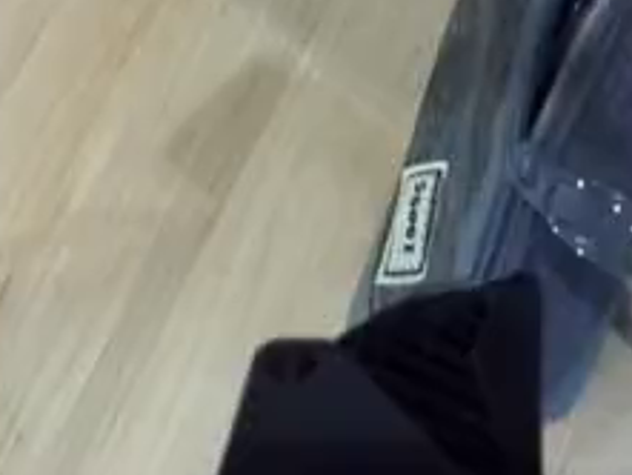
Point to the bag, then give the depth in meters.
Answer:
[567, 70], 0.258 meters

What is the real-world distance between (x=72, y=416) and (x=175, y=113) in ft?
0.351

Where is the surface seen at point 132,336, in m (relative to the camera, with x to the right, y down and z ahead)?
(-0.057, 0.032, 0.358)

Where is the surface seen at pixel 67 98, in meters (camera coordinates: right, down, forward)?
(-0.084, -0.049, 0.392)

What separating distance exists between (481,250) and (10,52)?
22.2cm

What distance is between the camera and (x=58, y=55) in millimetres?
398

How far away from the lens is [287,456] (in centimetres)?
12.2

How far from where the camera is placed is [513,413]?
0.130m

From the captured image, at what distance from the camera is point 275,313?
1.152 feet

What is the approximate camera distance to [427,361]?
14.2cm

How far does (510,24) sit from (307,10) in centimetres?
12.7

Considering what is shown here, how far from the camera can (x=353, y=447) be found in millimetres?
121

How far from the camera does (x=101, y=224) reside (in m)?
0.373

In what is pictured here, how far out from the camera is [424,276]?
0.286 metres

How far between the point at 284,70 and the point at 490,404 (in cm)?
26.3
